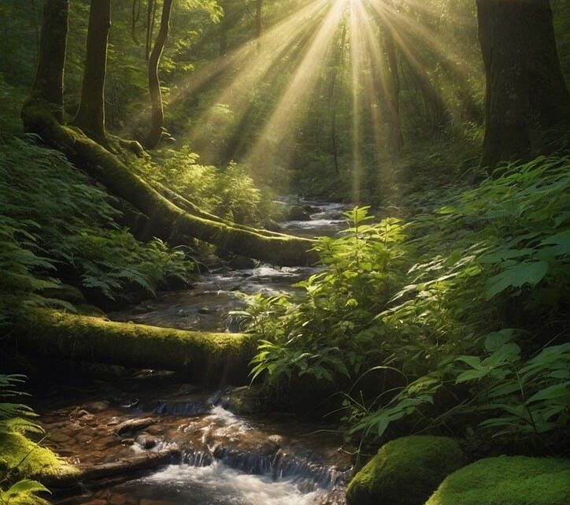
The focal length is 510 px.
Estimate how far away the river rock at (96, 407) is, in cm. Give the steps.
Opposite edges: (85, 409), (108, 404)
Actual span: about 28.7 cm
Span in pixels = sqrt((108 - 85)^2 + (409 - 404)^2) = 24 px
Distance from the camera = focal length * actual span / span in pixels = 510 * 28.7 / 24 = 609.9 cm
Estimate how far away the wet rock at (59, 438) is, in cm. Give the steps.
Opposite edges: (48, 438), (71, 438)
Actual span: about 24.1 cm
Span in pixels = 71 - 48 = 23 px
Distance from the camera = focal length * actual span / span in pixels = 510 * 24.1 / 23 = 534.4 cm
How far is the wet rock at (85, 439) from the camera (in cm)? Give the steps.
Opposite edges: (75, 436), (92, 439)
Actual span: about 18.8 cm
Span in pixels = sqrt((92 - 75)^2 + (439 - 436)^2) = 17 px
Distance from the camera = focal length * actual span / span in pixels = 510 * 18.8 / 17 = 564.0 cm
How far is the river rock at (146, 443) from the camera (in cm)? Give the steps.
Opposite edges: (135, 442), (158, 442)
Actual span: about 24.4 cm
Span in pixels = 158 - 135 = 23 px
Distance from the camera = focal length * actual span / span in pixels = 510 * 24.4 / 23 = 541.0 cm
